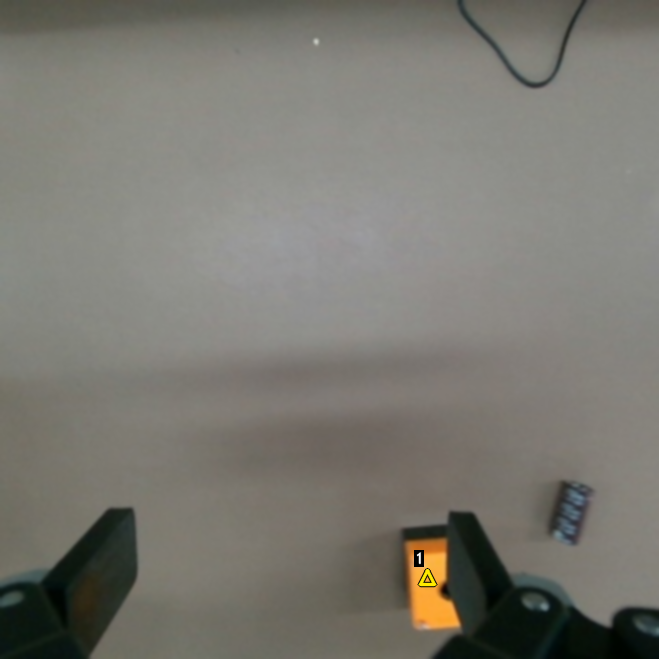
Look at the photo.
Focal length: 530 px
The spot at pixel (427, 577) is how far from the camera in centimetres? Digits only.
52.3
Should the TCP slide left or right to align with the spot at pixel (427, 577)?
right
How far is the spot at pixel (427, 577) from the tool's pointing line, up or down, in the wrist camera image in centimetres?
22.4 down
